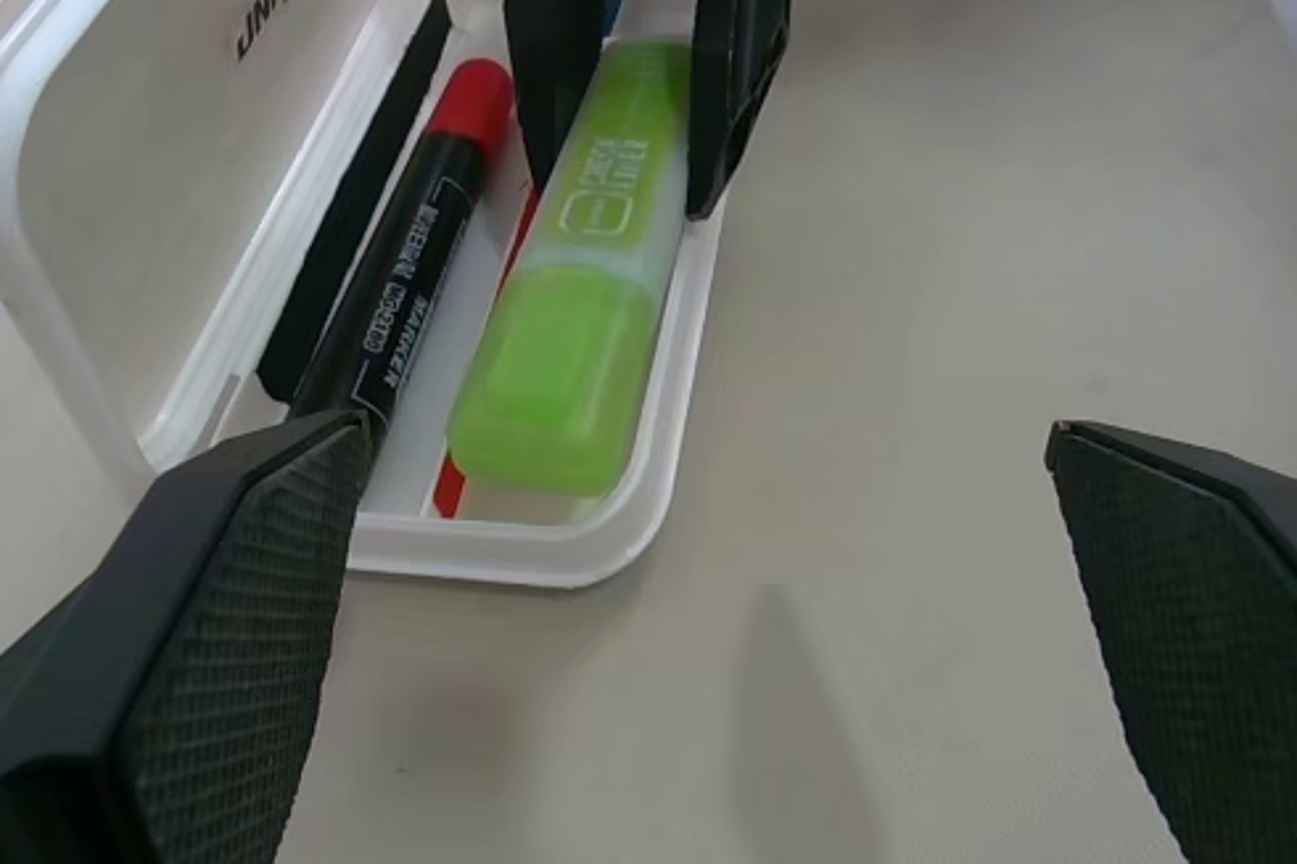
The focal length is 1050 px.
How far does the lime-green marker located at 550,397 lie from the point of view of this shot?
roughly 16 cm
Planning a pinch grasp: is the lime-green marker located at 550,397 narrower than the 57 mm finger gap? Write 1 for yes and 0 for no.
1
